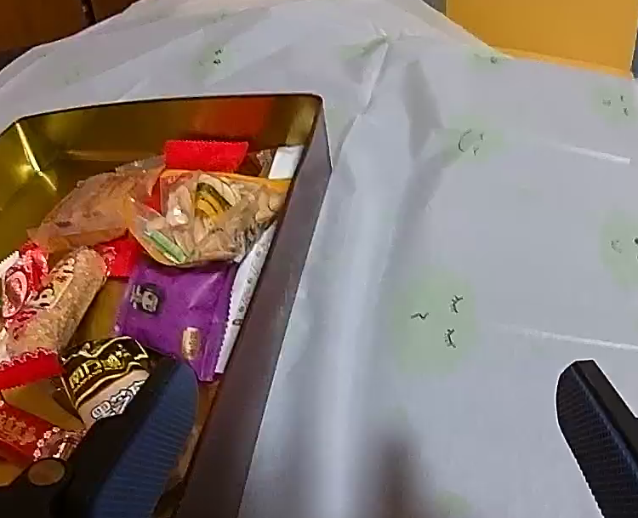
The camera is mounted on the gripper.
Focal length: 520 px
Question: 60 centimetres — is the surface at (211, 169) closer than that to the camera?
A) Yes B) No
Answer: A)

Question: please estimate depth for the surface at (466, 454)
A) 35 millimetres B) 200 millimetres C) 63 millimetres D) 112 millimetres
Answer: B)

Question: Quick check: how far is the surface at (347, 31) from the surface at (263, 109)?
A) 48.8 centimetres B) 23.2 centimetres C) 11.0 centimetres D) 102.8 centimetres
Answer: B)

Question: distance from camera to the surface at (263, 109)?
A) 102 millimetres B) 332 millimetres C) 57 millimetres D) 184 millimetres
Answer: B)

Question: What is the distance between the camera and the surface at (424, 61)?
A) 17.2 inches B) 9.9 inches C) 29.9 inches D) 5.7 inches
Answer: A)

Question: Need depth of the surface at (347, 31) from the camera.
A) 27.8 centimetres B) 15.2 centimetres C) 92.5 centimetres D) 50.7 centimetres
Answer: D)

